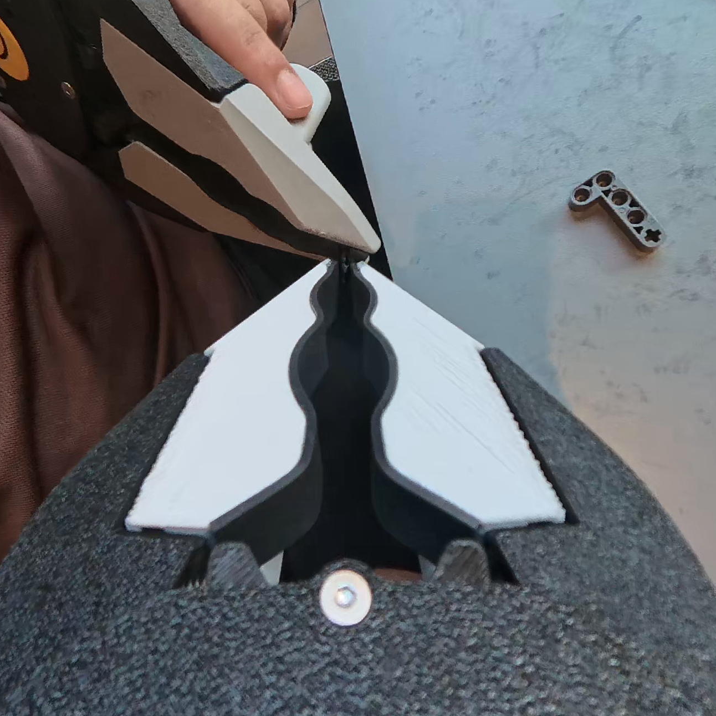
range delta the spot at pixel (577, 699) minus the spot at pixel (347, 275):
-10.5 centimetres
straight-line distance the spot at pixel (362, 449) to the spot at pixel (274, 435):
16.6 centimetres
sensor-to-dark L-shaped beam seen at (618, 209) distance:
14.5 centimetres
